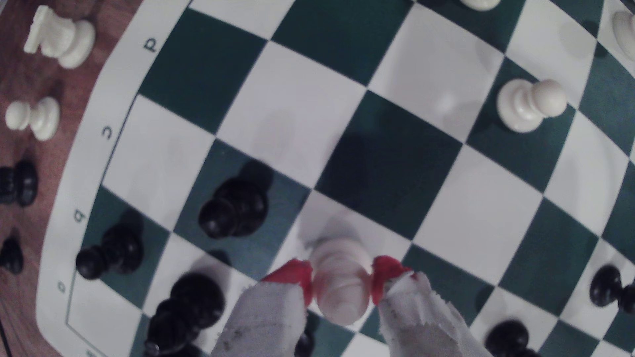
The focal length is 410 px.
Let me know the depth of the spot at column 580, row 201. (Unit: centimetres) 13.0
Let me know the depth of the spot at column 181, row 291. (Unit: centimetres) 12.5
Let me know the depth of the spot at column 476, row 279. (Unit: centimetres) 13.3
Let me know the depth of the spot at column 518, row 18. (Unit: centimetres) 12.6
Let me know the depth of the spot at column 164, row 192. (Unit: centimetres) 13.2
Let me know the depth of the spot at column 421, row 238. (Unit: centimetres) 13.2
